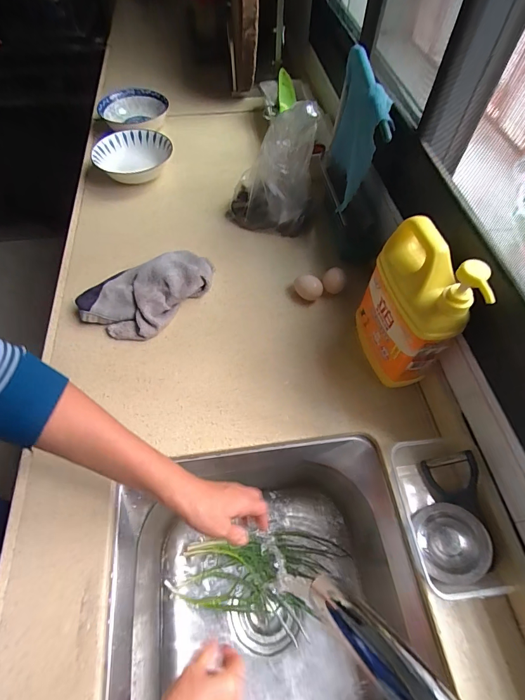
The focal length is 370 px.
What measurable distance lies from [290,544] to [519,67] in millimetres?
963

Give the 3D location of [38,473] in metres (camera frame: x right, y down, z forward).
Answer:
(-0.305, 0.169, 0.498)

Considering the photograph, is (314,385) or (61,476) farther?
(314,385)

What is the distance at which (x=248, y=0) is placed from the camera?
831 millimetres

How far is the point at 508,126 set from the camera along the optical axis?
2.394ft

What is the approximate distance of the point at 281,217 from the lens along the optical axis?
0.719m

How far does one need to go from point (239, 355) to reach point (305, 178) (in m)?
0.382

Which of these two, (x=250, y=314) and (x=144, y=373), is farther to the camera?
(x=250, y=314)

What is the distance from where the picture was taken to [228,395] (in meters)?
0.572

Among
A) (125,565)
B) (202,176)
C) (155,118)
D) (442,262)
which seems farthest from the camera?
(155,118)

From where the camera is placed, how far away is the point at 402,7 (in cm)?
89.1

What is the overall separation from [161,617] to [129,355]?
40.2 cm

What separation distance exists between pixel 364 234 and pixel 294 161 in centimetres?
18.6

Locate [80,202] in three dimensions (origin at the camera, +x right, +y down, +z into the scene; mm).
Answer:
(-432, -349, 866)

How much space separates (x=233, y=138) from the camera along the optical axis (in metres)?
0.974

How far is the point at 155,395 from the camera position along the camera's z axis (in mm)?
566

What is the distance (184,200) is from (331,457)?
2.071 ft

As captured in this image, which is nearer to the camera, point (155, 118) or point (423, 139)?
point (423, 139)

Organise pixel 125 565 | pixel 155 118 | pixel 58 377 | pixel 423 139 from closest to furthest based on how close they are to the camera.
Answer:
pixel 58 377 < pixel 125 565 < pixel 423 139 < pixel 155 118

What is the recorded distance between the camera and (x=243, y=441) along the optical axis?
52.9 centimetres

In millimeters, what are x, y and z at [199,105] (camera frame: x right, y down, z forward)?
(-202, -783, 1170)

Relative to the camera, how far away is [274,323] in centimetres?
64.9

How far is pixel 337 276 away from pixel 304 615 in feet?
1.816
